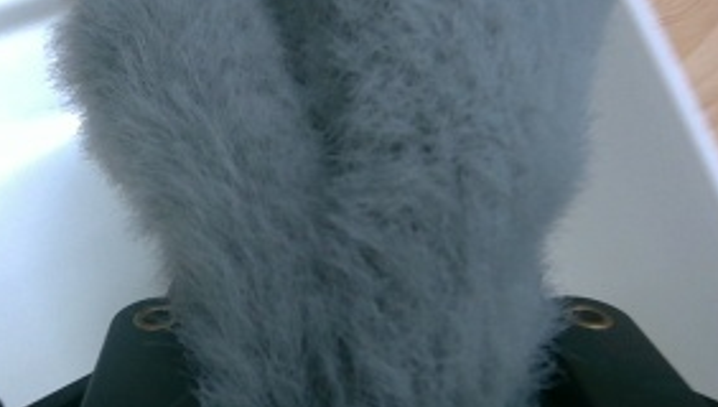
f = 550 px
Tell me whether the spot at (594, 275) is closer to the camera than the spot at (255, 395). no
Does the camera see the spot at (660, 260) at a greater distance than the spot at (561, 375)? yes
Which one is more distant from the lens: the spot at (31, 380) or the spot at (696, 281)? spot at (696, 281)
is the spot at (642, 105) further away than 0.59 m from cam no
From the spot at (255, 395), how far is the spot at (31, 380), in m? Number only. 0.14
